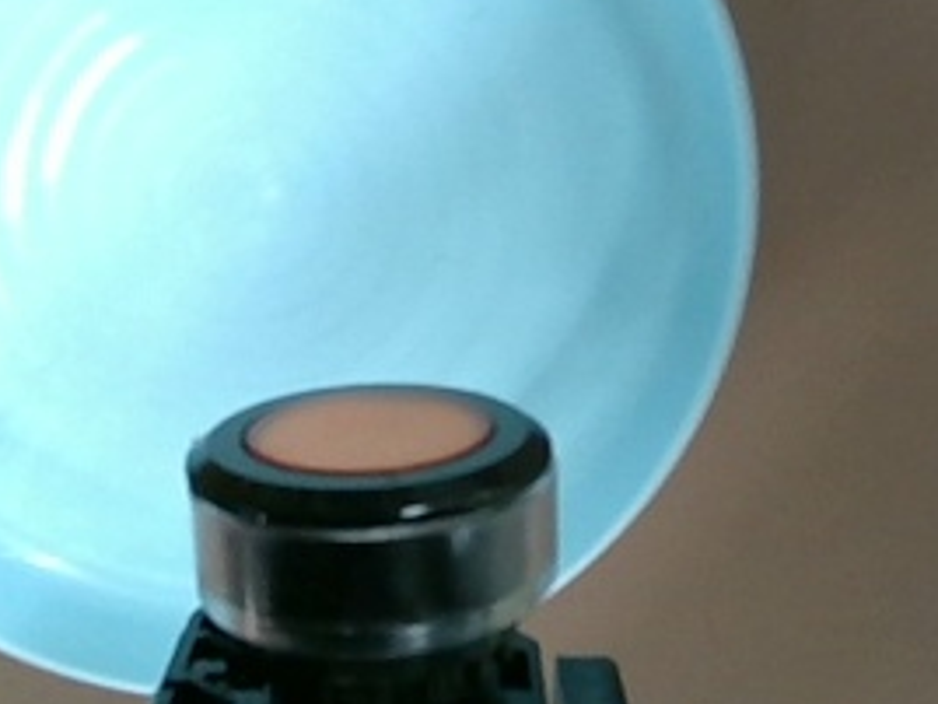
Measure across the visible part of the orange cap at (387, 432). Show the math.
Physical size ≈ 2.3 cm
Edges: (250, 432), (491, 432)
Size in pixels = 491 - 250 = 241 px
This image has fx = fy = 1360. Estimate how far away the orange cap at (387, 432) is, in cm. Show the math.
Distance from the camera = focal length · physical size / size in pixels = 1360 · 2.3 / 241 = 13.0 cm
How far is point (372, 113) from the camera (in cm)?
25.3
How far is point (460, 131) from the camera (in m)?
0.255
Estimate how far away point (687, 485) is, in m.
0.281
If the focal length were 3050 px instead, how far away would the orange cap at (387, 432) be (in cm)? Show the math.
Distance from the camera = focal length · physical size / size in pixels = 3050 · 2.3 / 241 = 29.1 cm
